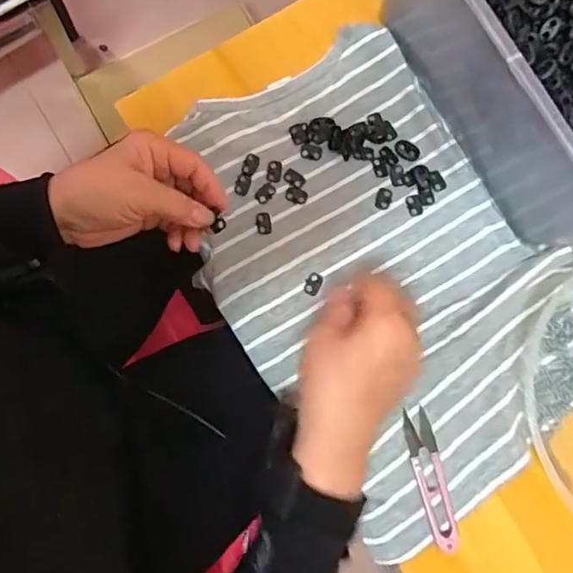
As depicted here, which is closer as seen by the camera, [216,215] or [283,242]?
[216,215]

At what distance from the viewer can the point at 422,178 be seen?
1.631ft

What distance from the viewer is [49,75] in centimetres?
94.7

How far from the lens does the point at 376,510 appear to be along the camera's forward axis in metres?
0.472

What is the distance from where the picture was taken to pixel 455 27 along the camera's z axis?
0.480 meters

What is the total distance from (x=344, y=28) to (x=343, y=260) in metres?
0.204

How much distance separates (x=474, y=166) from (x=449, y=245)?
0.236ft

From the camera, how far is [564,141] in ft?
1.200

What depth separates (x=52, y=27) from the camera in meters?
0.871

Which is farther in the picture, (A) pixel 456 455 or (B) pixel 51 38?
(B) pixel 51 38

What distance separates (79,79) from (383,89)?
0.620 meters

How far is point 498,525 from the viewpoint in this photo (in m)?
0.524

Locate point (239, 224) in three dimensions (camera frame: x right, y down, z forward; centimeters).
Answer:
(-4.2, -5.5, 47.6)

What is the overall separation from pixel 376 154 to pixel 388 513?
0.944 feet

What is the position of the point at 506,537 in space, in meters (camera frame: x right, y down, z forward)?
(0.177, 0.201, 0.519)

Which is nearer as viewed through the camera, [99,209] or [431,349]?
[99,209]

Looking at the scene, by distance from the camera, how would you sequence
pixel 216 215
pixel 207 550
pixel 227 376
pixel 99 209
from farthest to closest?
pixel 227 376 → pixel 207 550 → pixel 216 215 → pixel 99 209

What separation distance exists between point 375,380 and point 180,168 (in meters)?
0.196

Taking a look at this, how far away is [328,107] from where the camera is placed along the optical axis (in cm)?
49.3

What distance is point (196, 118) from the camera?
0.471 meters

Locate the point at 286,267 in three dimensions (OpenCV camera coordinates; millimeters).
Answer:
(-3, -19, 480)

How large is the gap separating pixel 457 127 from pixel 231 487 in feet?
1.182

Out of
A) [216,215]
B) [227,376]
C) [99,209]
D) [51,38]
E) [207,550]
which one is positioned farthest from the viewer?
[51,38]
